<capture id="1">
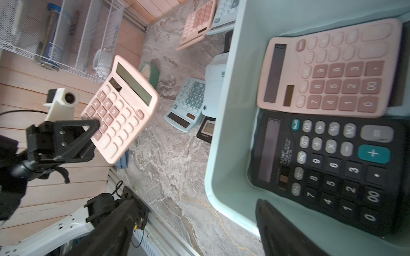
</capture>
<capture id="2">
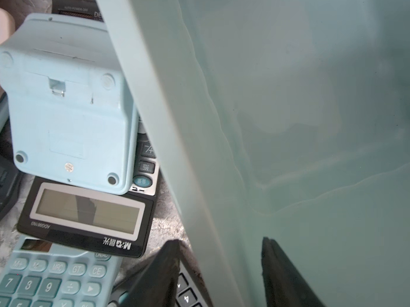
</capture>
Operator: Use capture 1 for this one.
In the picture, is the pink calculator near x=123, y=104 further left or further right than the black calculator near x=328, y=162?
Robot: Left
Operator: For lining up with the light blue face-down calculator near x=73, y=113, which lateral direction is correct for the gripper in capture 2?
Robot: Left
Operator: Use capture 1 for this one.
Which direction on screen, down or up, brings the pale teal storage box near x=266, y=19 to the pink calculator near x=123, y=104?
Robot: Down
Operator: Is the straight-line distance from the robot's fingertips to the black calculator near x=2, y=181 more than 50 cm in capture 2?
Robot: No
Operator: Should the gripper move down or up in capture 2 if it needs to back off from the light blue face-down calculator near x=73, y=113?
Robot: Down
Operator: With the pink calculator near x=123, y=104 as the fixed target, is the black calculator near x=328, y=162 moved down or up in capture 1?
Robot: Up
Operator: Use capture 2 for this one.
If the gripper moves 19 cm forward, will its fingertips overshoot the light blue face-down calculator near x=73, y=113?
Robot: Yes
